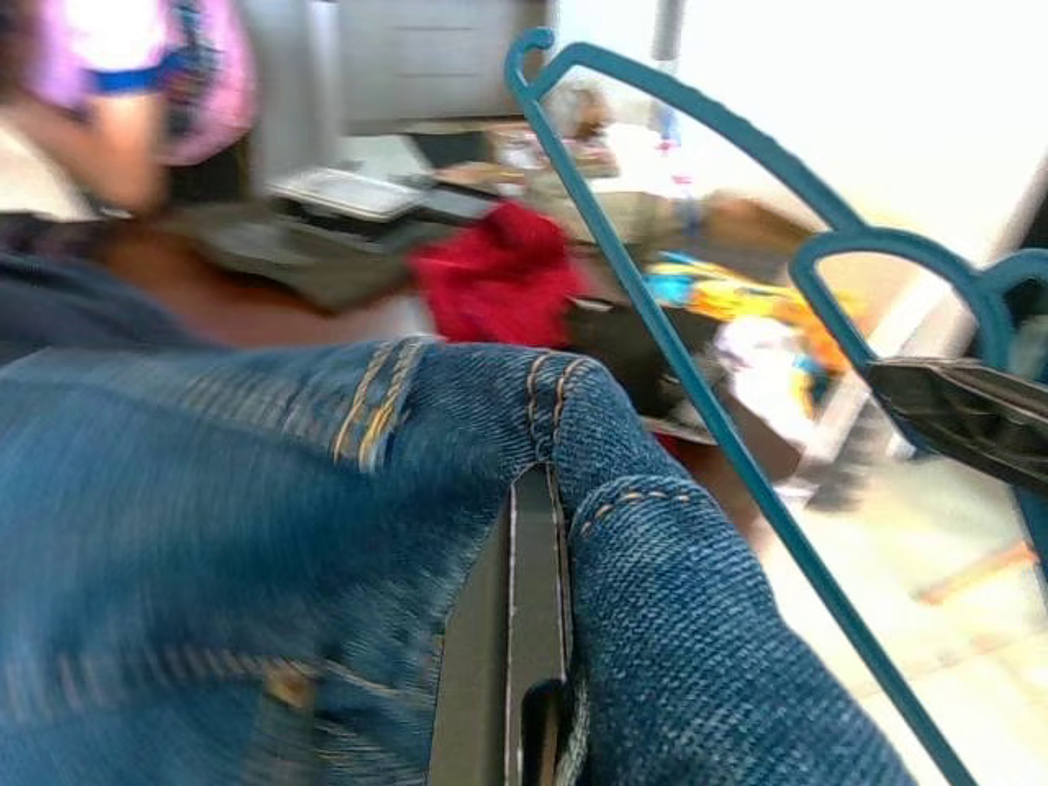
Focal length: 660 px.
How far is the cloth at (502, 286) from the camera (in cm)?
61.0
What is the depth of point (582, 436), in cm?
10.9
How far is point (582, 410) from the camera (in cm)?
11.3
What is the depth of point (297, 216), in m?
0.733
